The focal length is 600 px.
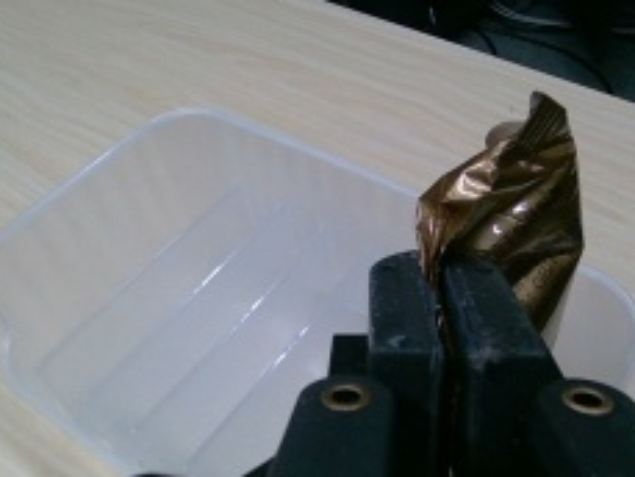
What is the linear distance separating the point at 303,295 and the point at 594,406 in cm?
26.5

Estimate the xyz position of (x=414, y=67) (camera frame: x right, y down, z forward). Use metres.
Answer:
(0.075, -0.129, 0.456)

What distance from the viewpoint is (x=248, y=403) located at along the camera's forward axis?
0.958 ft

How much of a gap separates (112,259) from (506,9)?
1.735 m

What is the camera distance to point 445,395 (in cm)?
7.8

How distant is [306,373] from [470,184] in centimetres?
20.8

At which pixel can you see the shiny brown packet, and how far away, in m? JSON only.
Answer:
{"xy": [511, 206], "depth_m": 0.109}

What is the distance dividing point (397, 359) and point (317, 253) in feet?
0.802

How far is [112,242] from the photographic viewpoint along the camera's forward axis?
300 mm

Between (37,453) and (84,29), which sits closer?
(37,453)

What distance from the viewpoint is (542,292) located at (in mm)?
117

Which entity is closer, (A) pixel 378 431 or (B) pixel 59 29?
(A) pixel 378 431

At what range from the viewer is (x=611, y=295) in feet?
0.772

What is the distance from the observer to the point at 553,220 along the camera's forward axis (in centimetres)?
11.3

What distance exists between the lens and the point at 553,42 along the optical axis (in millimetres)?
1676

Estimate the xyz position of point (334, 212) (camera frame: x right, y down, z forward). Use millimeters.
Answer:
(9, -12, 287)

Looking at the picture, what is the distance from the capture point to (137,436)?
0.938 ft

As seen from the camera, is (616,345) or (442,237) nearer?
(442,237)
